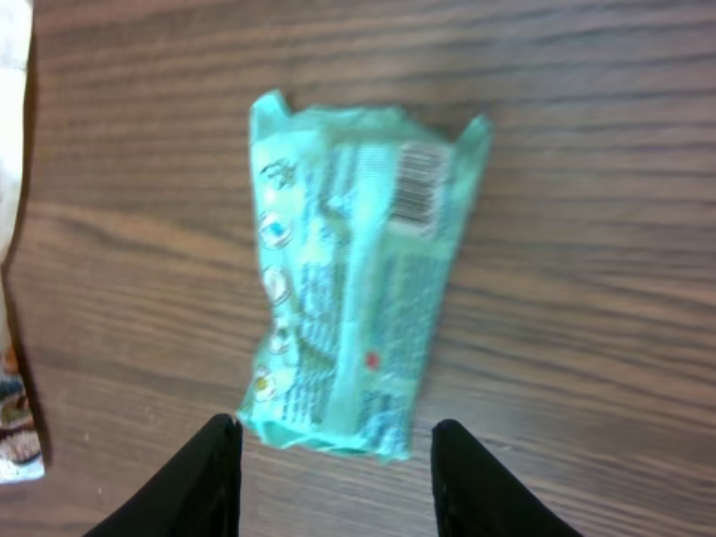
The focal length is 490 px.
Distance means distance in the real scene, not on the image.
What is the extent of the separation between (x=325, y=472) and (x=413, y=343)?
0.09 meters

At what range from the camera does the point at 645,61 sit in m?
0.15

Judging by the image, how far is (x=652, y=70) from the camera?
0.492ft

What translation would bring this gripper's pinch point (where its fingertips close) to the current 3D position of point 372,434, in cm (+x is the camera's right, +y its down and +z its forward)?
(0.7, 2.3, 7.1)

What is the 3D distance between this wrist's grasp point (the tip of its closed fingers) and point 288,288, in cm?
7.3

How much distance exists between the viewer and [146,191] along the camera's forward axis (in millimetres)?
197

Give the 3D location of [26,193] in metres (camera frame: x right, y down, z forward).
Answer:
(-0.147, -0.033, 0.210)

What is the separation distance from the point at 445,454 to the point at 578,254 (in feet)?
0.37

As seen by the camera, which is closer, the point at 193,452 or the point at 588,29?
the point at 193,452

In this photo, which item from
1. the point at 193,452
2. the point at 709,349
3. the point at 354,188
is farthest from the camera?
the point at 709,349

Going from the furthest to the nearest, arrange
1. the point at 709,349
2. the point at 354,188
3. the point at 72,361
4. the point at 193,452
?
1. the point at 72,361
2. the point at 709,349
3. the point at 354,188
4. the point at 193,452

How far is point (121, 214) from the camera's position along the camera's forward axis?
20.2 cm

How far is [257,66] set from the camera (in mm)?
175

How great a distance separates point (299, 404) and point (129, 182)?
0.12m

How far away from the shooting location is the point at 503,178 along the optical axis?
168 mm

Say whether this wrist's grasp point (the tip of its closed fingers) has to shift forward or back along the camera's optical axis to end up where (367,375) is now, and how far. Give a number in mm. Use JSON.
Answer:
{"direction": "forward", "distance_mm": 67}

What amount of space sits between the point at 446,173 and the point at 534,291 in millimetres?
58

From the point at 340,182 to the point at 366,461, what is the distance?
0.13 meters

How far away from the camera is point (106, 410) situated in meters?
0.23

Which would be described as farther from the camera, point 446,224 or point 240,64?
point 240,64

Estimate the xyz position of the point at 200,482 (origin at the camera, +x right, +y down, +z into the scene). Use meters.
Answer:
(-0.023, 0.031, 0.069)

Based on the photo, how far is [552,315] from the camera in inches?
6.95

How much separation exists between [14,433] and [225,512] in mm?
208

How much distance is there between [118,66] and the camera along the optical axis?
0.19 metres

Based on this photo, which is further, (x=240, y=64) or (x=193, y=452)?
(x=240, y=64)

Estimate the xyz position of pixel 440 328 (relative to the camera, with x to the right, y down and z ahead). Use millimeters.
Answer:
(32, 23, 187)

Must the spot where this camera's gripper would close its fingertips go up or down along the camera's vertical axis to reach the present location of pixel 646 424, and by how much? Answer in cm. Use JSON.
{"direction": "down", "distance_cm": 2.3}
